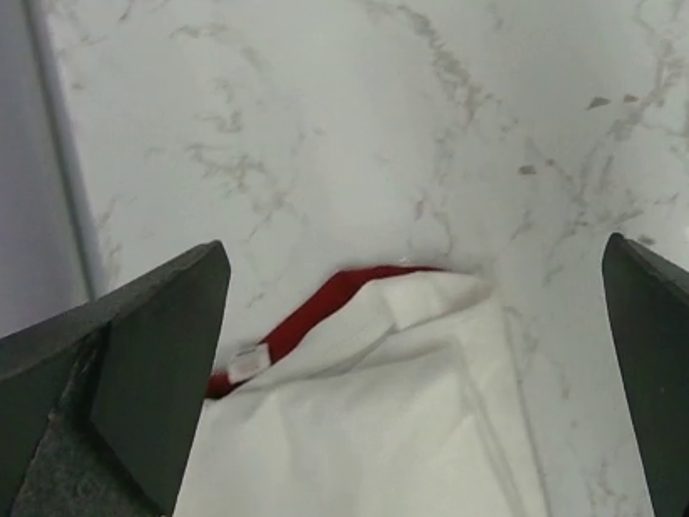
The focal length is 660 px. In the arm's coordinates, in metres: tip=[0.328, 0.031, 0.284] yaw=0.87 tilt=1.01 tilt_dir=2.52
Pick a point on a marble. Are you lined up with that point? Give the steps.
Marble: at (464, 20)
Spot straight below the gripper: (471, 256)
Offset right in the image ~ -0.002 m
Offset up in the image ~ 0.154 m
Image right, in the arm's axes = (cos(yaw), sin(yaw)) = (cos(0.87), sin(0.87)) = (0.645, 0.764)
Image up, in the arm's axes = (-sin(yaw), cos(yaw)) = (-0.764, 0.645)
Move = offset right * image right + offset up * image up = -0.002 * (0.645, 0.764) + 0.154 * (-0.764, 0.645) = (-0.119, 0.098) m
New position = tip + move = (0.328, 0.031) + (-0.119, 0.098) = (0.209, 0.129) m
Length of the move = sqrt((-0.119)**2 + 0.098**2) = 0.154 m
Lined up (within 0.02 m)? 0.154 >= 0.02, so no
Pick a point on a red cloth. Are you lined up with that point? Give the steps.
Red cloth: at (340, 288)
Spot straight below the gripper: (471, 256)
Offset right in the image ~ -0.082 m
Offset up in the image ~ -0.019 m
Image right, in the arm's axes = (cos(yaw), sin(yaw)) = (cos(0.87), sin(0.87)) = (0.645, 0.764)
Image up, in the arm's axes = (-sin(yaw), cos(yaw)) = (-0.764, 0.645)
Move = offset right * image right + offset up * image up = -0.082 * (0.645, 0.764) + (-0.019) * (-0.764, 0.645) = (-0.038, -0.075) m
New position = tip + move = (0.328, 0.031) + (-0.038, -0.075) = (0.290, -0.044) m
Length of the move = sqrt((-0.038)**2 + (-0.075)**2) = 0.084 m
Lined up (within 0.02 m)? 0.084 >= 0.02, so no
